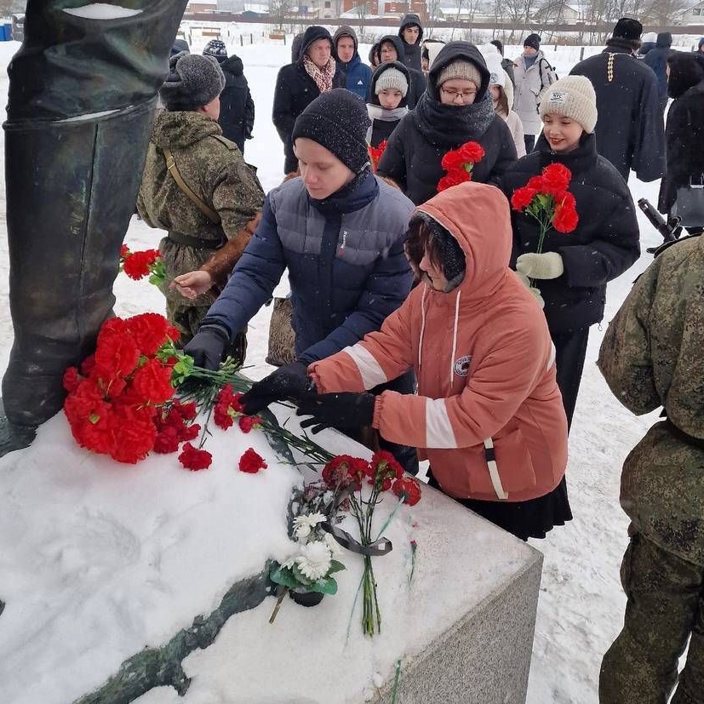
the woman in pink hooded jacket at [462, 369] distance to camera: 231 cm
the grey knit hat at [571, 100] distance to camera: 324 cm
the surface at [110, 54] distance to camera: 181 cm
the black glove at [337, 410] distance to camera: 225 cm
